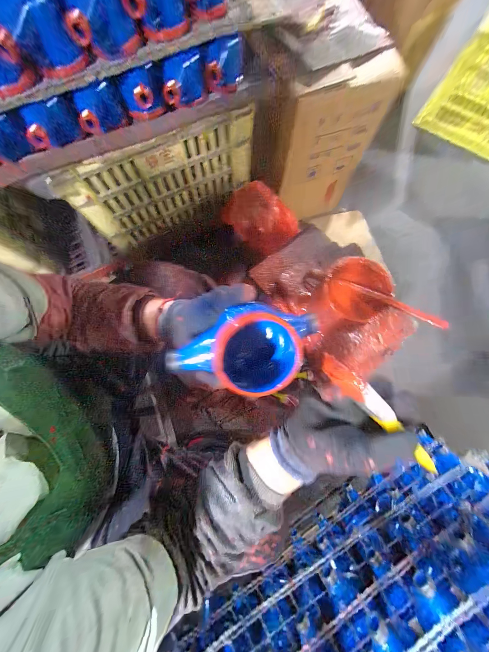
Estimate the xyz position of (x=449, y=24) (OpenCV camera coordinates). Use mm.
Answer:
(1211, -1778, 1226)

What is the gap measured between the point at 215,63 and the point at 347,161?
570 millimetres

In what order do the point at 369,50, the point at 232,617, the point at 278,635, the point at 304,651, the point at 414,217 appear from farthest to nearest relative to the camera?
the point at 414,217 > the point at 369,50 > the point at 232,617 > the point at 278,635 > the point at 304,651

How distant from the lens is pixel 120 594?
7.39 inches

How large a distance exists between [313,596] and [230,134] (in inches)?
42.76

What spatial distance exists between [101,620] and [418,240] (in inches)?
56.74

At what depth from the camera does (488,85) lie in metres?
1.066

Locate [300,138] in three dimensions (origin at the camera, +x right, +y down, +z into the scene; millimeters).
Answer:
(174, -582, 644)

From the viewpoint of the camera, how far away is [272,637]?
406mm

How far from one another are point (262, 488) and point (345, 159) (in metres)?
0.987

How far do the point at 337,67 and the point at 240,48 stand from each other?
32.5 cm

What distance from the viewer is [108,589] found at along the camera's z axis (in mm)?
186

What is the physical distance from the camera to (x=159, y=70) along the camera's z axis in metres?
0.332

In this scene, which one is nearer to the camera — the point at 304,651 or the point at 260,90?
the point at 304,651

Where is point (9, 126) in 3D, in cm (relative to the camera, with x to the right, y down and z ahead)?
(-37.3, -31.6, 32.9)

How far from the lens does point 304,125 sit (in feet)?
1.987

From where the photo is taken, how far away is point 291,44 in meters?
0.522

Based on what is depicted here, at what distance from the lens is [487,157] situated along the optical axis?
118.0 centimetres

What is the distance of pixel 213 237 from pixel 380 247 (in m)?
0.921

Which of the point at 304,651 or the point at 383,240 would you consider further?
the point at 383,240

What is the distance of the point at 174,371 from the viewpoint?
22.3 cm

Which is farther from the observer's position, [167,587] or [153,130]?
[153,130]

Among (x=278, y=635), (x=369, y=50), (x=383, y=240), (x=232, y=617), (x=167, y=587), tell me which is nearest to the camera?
(x=167, y=587)
